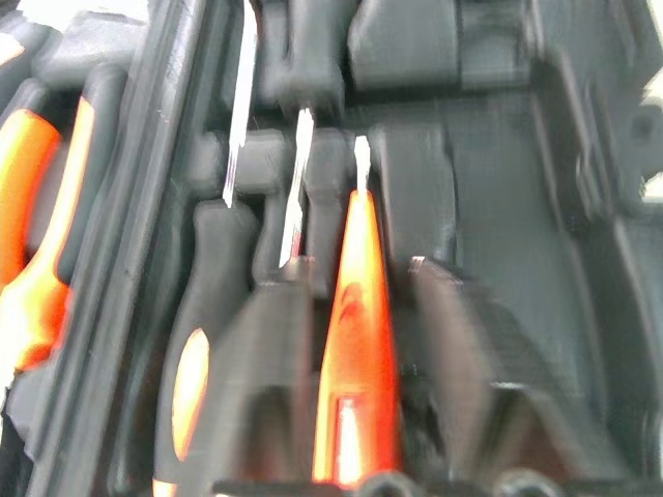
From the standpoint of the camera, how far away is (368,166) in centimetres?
11.7

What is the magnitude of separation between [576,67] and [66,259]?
156 mm

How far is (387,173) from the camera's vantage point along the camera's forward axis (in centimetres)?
11.2

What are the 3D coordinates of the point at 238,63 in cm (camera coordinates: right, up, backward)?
(-3.2, 6.8, -14.6)

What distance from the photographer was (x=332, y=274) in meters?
0.108

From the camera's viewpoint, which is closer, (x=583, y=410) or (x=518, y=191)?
(x=583, y=410)

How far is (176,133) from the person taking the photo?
0.131m

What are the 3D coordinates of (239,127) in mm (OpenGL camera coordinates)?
(-29, 41, -134)

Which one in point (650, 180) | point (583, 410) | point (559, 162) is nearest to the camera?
point (583, 410)

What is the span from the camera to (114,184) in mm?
127

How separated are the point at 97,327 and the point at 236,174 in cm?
5.8

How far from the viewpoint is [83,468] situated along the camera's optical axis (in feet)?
0.323

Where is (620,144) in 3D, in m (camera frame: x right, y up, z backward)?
(0.072, 0.027, -0.099)

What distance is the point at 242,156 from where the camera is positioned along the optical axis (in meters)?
0.126

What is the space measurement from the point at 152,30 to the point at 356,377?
145 millimetres

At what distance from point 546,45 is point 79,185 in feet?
0.487

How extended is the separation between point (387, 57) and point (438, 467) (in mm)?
115

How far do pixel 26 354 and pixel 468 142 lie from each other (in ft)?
0.476

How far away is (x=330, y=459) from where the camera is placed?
8.0 centimetres

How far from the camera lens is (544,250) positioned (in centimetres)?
11.5

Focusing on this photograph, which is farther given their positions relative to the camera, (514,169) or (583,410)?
(514,169)

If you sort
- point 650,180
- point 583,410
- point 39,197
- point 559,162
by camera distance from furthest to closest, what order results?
point 39,197
point 559,162
point 650,180
point 583,410
